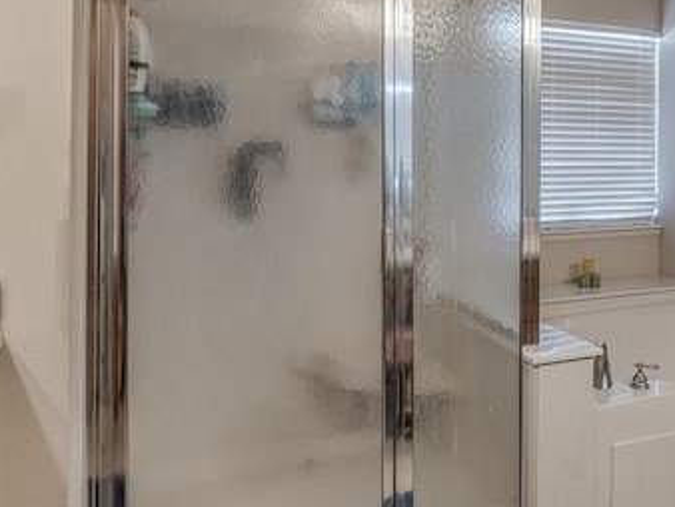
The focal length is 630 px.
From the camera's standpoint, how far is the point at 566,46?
3.28m

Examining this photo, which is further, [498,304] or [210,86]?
[498,304]

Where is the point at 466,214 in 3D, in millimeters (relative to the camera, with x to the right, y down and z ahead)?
(392, -118, 1883)

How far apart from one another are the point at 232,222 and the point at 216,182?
0.11m

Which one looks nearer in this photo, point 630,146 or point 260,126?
point 260,126

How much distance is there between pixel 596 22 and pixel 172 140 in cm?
263

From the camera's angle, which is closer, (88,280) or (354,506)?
(88,280)

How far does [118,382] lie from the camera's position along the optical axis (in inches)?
66.4

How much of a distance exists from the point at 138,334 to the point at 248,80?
688 millimetres

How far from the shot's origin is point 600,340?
2.96m

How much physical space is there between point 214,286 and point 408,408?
2.18ft

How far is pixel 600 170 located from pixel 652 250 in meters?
0.59

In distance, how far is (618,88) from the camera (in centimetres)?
340

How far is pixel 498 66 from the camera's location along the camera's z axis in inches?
72.6

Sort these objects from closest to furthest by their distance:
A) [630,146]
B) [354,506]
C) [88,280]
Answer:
[88,280] < [354,506] < [630,146]

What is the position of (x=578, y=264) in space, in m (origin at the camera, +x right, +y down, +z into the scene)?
(1.33, 0.06, 3.38)

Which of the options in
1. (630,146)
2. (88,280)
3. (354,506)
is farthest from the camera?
(630,146)

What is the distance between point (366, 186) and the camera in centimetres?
178

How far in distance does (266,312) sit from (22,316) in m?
0.55

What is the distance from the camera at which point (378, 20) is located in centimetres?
172

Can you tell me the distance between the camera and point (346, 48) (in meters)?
1.71

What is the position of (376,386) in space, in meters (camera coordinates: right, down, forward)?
(0.12, 0.37, 1.88)

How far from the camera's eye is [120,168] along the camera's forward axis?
162cm
